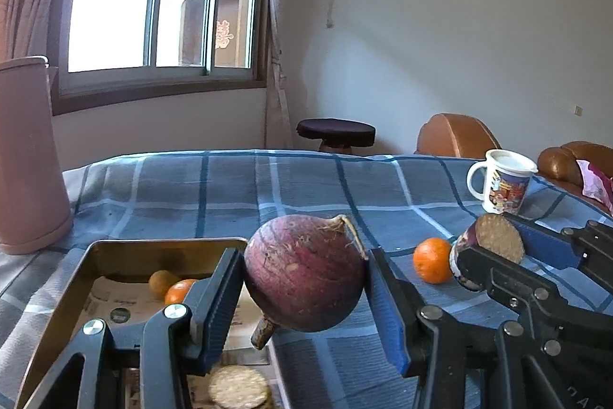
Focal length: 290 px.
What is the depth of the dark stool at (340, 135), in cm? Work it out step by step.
Physical size ~ 58.6 cm
Opposite edges: (297, 132), (374, 139)
Apparent size = sqrt((374 - 297)**2 + (139 - 132)**2) = 77 px
Distance from the camera = focal length * physical size / apparent size = 290 * 58.6 / 77 = 220.7 cm
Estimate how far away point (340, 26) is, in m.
2.354
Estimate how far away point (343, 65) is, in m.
2.466
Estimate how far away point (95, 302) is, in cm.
18.8
